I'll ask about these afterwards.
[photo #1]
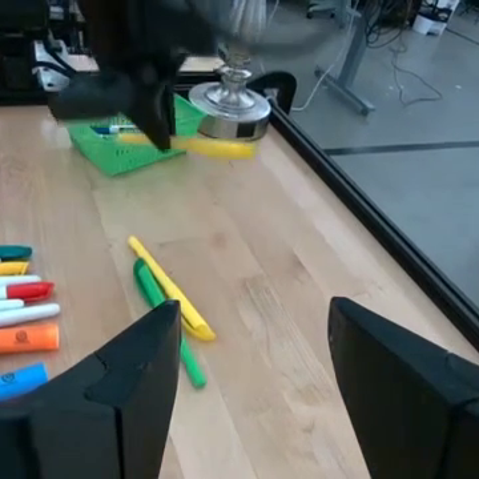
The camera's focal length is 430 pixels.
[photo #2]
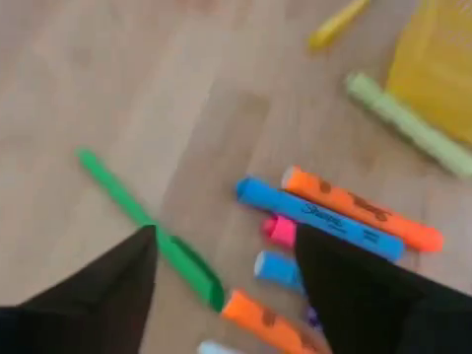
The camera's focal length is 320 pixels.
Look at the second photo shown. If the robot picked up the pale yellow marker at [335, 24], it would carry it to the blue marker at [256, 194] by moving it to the left in the frame.
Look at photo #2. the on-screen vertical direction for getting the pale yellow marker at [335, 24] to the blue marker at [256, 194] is down
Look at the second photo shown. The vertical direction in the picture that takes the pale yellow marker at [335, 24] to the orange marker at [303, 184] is down.
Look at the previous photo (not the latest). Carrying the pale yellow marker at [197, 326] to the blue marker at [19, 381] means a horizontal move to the left in the frame.
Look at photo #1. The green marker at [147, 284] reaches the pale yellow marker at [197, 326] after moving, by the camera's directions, 45 mm to the right, 33 mm down and 23 mm back.
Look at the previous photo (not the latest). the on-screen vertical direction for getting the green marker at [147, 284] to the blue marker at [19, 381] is down
